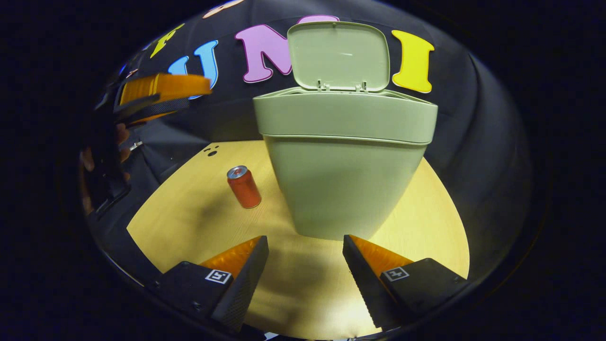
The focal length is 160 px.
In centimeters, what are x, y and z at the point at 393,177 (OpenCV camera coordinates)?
(10.0, 0.3, 14.8)

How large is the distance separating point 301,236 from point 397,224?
0.729 feet

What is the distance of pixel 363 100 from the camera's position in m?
0.101

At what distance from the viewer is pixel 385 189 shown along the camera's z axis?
6.42 inches

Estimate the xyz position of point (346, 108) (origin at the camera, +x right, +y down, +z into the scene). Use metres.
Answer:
(0.036, -0.061, 0.110)

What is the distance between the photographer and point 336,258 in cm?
25.2

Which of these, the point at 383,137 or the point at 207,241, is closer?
the point at 383,137

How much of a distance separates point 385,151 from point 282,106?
106 mm

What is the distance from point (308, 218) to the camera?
245 millimetres

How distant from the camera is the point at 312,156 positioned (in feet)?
0.508

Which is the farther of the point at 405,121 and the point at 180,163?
the point at 180,163

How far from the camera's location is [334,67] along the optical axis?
8.48 inches

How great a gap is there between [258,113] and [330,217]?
193 mm

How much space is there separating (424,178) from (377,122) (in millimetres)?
434

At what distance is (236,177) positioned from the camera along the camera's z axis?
1.056 ft

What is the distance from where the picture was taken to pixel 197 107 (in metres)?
0.524

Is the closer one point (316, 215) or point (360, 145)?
point (360, 145)

